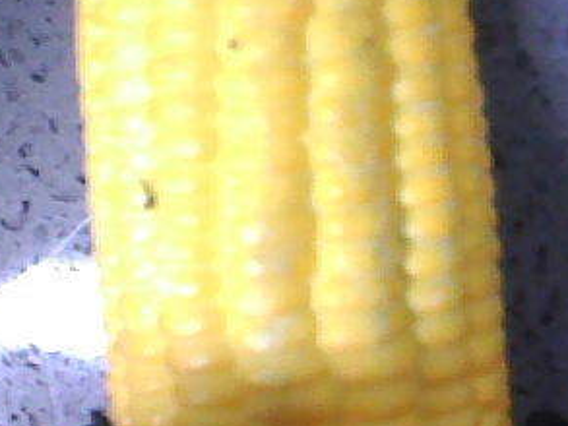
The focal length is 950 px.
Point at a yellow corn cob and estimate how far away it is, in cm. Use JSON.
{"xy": [293, 188], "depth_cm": 9.8}
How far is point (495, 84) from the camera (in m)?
0.139
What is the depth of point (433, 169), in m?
0.102
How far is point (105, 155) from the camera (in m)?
0.106
